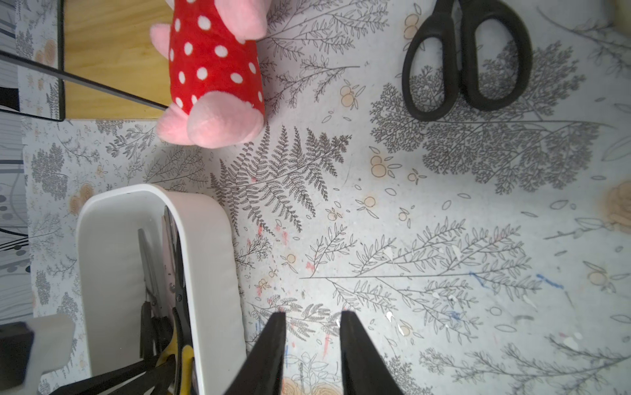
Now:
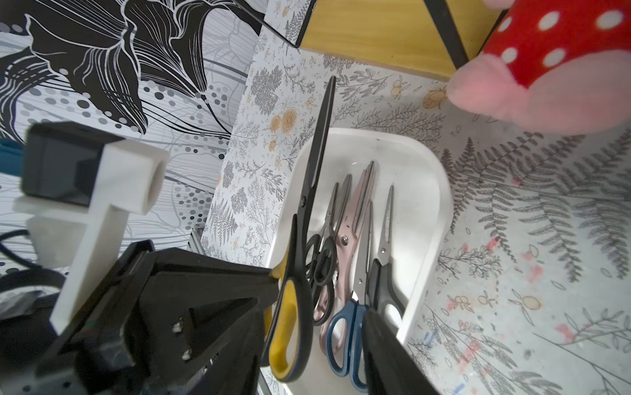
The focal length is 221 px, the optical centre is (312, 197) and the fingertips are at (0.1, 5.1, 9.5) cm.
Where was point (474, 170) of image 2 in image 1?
[231, 182]
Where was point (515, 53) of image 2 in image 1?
[180, 100]
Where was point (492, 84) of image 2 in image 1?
[179, 124]
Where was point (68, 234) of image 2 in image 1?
out of view
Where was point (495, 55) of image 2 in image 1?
[174, 103]
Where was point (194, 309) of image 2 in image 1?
out of view
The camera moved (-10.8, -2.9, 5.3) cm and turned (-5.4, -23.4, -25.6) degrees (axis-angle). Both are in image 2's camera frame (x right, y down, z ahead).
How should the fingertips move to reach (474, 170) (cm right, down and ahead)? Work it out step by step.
Match in image 1: (231, 182)
Lens distortion: small
Without the rotation = (231, 182) rotated by (5.4, 23.4, 25.6) degrees = (340, 150)
Parallax in x = 340 - 474 = -134 px
Pixels from centre = 340 - 312 = 28 px
Depth = (focal length * move right - pixels from centre * move ahead) / parallax = (221 * (-10.8) - 28 * 5.3) / (-134) = (-2386.8 - 148.4) / (-134) = -2535.2 / (-134) = 18.9 cm
Right of the camera = (x - centre x) * depth / focal length = (474 - 312) * 18.9 / 221 = 13.9 cm
Down from the camera = (y - centre y) * depth / focal length = (170 - 197) * 18.9 / 221 = -2.3 cm
From the fingertips = (right, down, depth) - fingertips = (13.9, -2.3, 18.9) - (0.1, 5.1, 9.5) = (13.8, -7.4, 9.4) cm
If I closed now, would that point be between the fingertips? no
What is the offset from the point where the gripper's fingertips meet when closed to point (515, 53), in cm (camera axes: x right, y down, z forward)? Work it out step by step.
Match in image 1: (180, 100)
Lens distortion: small
Without the rotation = (180, 100) rotated by (5.4, 23.4, 25.6) degrees = (331, 59)
Parallax in x = 331 - 515 = -184 px
Pixels from centre = 331 - 312 = 19 px
Depth = (focal length * move right - pixels from centre * move ahead) / parallax = (221 * (-10.8) - 19 * 5.3) / (-184) = (-2386.8 - 100.7) / (-184) = -2487.5 / (-184) = 13.5 cm
Right of the camera ≈ 12.4 cm
Down from the camera ≈ -8.2 cm
From the fingertips = (right, down, depth) - fingertips = (12.4, -8.2, 13.5) - (0.1, 5.1, 9.5) = (12.3, -13.3, 4.0) cm
If I closed now, would that point be between the fingertips? no
